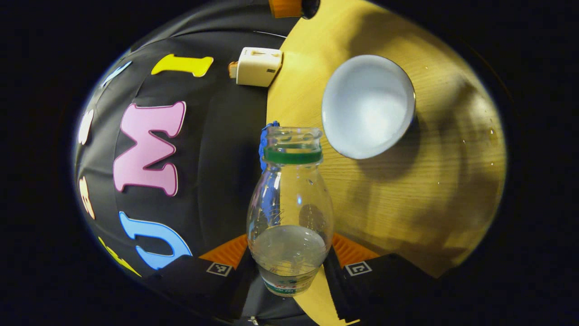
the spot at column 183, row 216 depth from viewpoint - 35cm
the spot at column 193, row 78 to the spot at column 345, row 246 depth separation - 28cm
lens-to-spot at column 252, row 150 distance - 52cm
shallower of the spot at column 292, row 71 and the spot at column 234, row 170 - the spot at column 292, row 71
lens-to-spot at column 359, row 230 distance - 14cm
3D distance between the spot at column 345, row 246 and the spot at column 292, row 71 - 41cm
